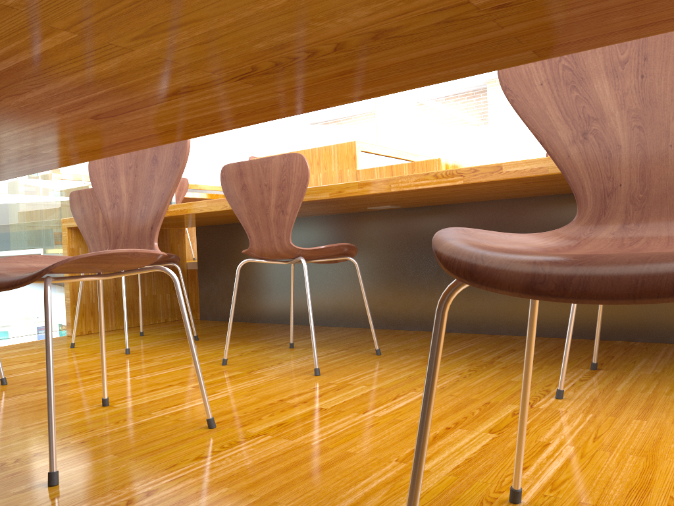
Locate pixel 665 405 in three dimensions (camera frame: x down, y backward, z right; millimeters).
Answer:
(343, -1312, 738)

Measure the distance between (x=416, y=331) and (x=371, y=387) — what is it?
1032 mm

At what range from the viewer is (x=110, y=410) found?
1.49 meters

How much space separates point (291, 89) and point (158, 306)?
2997mm

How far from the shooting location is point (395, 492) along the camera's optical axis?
914mm

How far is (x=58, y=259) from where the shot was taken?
1.41 m

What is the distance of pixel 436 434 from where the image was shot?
118 cm

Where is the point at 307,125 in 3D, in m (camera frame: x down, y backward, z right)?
(-1.89, -8.68, -0.44)

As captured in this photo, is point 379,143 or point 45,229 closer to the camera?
point 45,229

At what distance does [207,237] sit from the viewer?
342 centimetres

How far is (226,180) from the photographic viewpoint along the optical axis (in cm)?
201

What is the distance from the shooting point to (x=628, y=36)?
20.0 inches

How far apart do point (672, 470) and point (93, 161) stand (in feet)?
4.67

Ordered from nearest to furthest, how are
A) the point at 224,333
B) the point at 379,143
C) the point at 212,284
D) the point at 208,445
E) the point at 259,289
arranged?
the point at 208,445, the point at 224,333, the point at 259,289, the point at 212,284, the point at 379,143

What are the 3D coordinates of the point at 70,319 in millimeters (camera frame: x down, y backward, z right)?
(341, -2980, -1363)

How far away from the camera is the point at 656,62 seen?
728 millimetres

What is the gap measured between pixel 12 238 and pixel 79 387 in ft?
4.46

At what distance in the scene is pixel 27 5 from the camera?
392 millimetres

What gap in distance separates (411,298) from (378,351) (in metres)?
0.61

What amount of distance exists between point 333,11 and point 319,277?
2.54 metres

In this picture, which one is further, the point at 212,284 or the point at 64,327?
the point at 212,284

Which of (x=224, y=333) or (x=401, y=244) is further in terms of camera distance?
(x=224, y=333)

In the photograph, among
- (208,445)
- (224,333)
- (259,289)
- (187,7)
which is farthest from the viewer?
(259,289)
